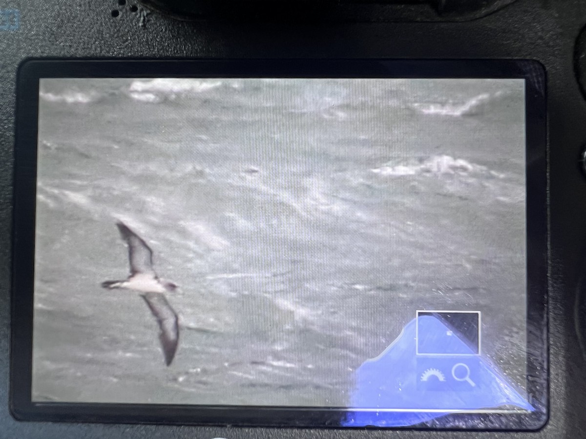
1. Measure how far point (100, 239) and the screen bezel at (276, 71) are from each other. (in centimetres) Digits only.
3.3
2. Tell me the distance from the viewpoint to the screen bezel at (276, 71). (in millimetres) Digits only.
95
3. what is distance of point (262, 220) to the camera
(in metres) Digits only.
0.095
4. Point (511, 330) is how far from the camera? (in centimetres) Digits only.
9.3
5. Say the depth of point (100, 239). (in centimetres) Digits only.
9.6
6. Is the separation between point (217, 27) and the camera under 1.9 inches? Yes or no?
no
